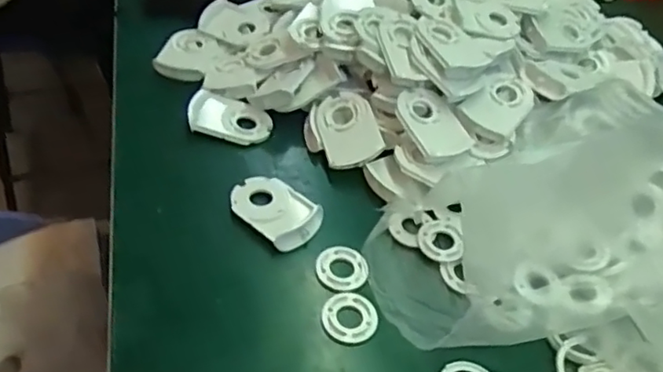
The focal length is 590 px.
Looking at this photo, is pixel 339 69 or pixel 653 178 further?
pixel 339 69

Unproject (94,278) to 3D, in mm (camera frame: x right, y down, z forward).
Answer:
(-427, 166, 1062)

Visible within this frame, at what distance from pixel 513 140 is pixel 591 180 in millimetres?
83

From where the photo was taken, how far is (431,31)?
60.1 centimetres

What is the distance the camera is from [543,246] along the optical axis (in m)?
0.526

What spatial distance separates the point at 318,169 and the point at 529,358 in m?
0.265

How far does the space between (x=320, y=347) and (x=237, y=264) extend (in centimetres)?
10.2

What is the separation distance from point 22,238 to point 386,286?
36.74 inches

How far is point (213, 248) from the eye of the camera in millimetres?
499

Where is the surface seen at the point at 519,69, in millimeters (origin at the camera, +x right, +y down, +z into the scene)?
(200, -124, 626)

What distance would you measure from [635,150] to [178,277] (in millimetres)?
440

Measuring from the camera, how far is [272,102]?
1.999 feet

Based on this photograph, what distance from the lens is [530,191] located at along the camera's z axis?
538mm

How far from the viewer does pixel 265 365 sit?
1.445 feet

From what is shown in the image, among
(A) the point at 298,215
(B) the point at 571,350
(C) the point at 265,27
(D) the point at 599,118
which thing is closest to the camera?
(B) the point at 571,350

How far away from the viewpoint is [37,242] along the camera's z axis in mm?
1138

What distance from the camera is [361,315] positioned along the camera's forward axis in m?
0.477

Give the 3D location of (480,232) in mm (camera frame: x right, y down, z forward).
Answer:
(134, 42, 530)

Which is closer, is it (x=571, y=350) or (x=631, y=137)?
(x=571, y=350)

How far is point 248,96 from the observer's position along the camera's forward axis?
0.629 meters

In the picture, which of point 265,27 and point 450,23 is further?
point 265,27

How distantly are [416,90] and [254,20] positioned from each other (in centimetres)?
24.6

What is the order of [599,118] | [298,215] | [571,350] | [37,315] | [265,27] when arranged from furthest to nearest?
[37,315]
[265,27]
[599,118]
[298,215]
[571,350]
